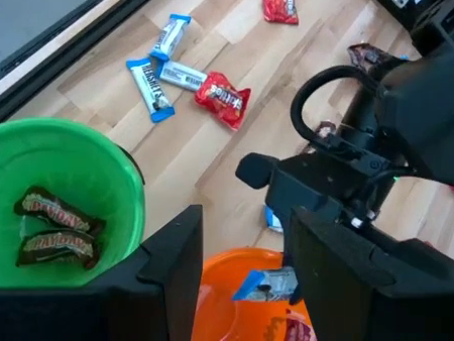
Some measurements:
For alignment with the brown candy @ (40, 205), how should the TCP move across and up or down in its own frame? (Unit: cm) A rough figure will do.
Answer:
21 centimeters to the left, then 11 centimeters down
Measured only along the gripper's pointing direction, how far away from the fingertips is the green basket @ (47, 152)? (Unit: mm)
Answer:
approx. 212 millimeters
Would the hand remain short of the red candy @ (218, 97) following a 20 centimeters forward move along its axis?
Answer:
yep
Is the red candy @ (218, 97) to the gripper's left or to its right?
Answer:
left
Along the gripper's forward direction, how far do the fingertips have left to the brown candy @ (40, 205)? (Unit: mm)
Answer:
approx. 224 millimeters
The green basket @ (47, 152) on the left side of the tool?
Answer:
yep
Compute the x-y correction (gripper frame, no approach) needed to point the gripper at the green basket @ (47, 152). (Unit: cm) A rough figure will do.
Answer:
18 centimeters to the left, then 5 centimeters down
